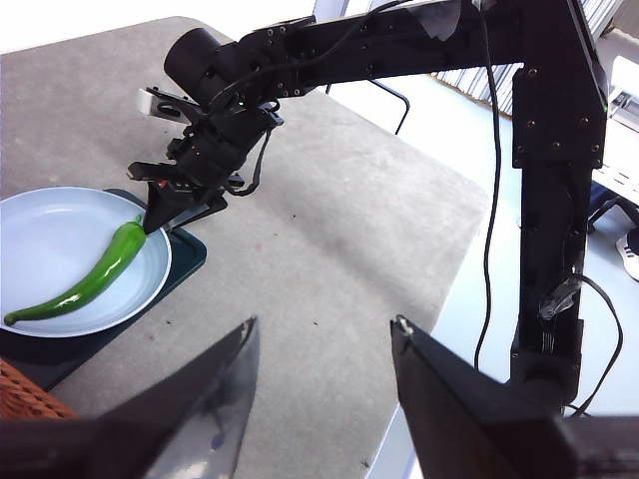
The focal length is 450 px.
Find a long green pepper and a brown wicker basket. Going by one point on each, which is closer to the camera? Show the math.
Long green pepper: pixel (91, 280), depth ≈ 47.4 cm
Brown wicker basket: pixel (15, 400), depth ≈ 35.8 cm
Depths: 35.8 < 47.4
Answer: brown wicker basket
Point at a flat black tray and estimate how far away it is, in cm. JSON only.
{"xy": [185, 254], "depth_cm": 55.3}
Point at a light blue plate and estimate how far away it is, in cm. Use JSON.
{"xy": [50, 230], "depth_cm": 51.7}
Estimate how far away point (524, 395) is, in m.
0.431
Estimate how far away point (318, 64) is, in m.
0.409
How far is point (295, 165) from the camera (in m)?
0.762
